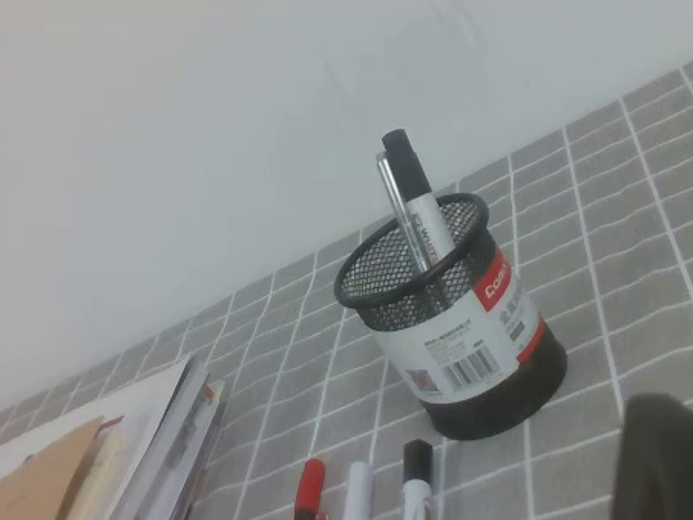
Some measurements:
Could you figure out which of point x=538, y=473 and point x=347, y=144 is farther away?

point x=347, y=144

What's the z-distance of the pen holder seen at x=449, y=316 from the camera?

44.4 cm

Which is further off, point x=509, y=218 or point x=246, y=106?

point x=246, y=106

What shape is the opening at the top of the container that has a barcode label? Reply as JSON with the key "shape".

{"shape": "round"}

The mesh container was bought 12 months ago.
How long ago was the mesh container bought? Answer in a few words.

12 months ago

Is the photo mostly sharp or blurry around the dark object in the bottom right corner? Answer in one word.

Blurry

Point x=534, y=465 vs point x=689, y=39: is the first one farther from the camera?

no

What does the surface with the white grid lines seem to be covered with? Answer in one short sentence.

It seems to be covered with grey checked cloth.

